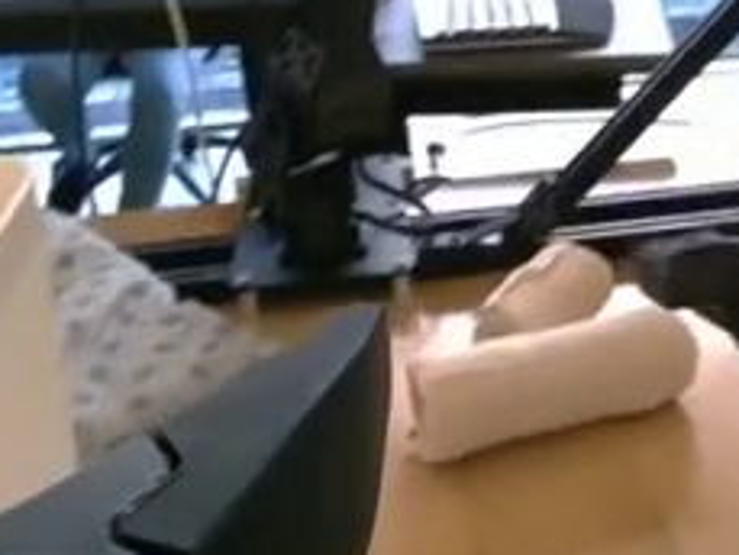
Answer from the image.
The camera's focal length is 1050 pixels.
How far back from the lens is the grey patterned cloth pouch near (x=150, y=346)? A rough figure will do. 59 cm.
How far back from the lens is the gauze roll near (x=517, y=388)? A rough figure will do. 55 cm.
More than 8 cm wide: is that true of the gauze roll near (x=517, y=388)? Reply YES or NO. NO.
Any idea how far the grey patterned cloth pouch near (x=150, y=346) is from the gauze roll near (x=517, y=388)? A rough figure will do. 21 cm.
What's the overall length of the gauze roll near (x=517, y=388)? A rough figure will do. 16 cm.
